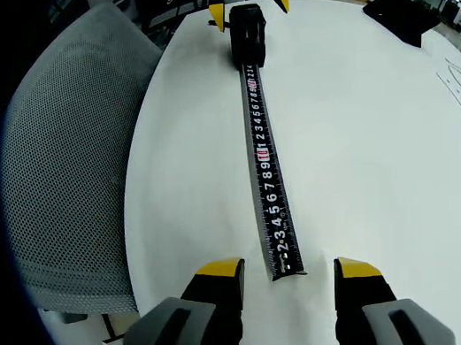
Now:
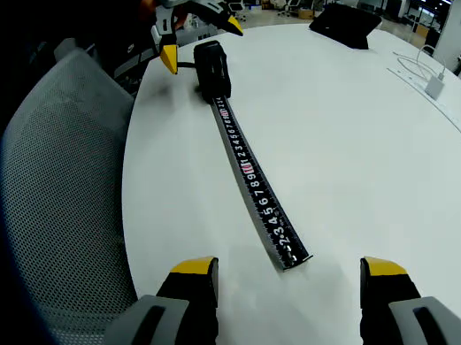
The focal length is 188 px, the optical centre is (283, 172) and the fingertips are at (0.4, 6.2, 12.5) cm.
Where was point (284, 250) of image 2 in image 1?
[279, 257]
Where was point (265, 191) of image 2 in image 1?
[275, 186]
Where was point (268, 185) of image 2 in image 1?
[281, 180]
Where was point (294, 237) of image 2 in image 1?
[293, 246]
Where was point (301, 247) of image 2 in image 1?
[298, 258]
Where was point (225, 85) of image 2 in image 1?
[258, 53]
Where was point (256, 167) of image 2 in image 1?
[272, 155]
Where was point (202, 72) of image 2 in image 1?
[235, 36]
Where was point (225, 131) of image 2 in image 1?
[248, 105]
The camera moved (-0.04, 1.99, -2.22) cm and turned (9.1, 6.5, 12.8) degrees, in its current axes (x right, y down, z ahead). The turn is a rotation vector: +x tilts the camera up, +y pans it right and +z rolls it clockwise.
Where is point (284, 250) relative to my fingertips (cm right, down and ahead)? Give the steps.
Same point in image 1: (279, 257)
Lens distortion: small
With the camera's turn undone = (279, 257) rotated by (-9.1, -6.5, -12.8) degrees = (281, 297)
Shift in y = 297 - 250 = 47 px
Pixels from centre = 297 - 172 = 125 px
Depth = (focal length * move down - pixels from centre * move ahead) / shift = (188 * 1.99 - 125 * (-2.22)) / 47 = (374.12 - (-277.5)) / 47 = 651.62 / 47 = 13.9 cm
Right of the camera ~ 0.1 cm
Down from the camera ~ 6.1 cm
Offset = (right, down, depth) - fingertips = (0.1, 6.1, 13.9) - (0.4, 6.2, 12.5) = (-0.3, -0.1, 1.4) cm
Would the fingertips close on that exact spot? maybe
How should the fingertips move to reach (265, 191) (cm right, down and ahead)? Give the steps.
Same point in image 1: (275, 186)
Lens distortion: small
With the camera's turn undone = (275, 186) rotated by (-9.1, -6.5, -12.8) degrees = (260, 221)
Shift in y = 221 - 191 = 30 px
Pixels from centre = 221 - 172 = 49 px
Depth = (focal length * move down - pixels from centre * move ahead) / shift = (188 * 1.99 - 49 * (-2.22)) / 30 = (374.12 - (-108.78)) / 30 = 482.9 / 30 = 16.1 cm
Right of the camera = (x - centre x) * depth / focal length = (265 - 283) * 16.1 / 188 = -1.5 cm
Down from the camera = (y - centre y) * depth / focal length = (191 - 172) * 16.1 / 188 = 1.6 cm
Offset = (right, down, depth) - fingertips = (-1.5, 1.6, 16.1) - (0.4, 6.2, 12.5) = (-1.9, -4.6, 3.6) cm
Would the fingertips close on that exact spot? no
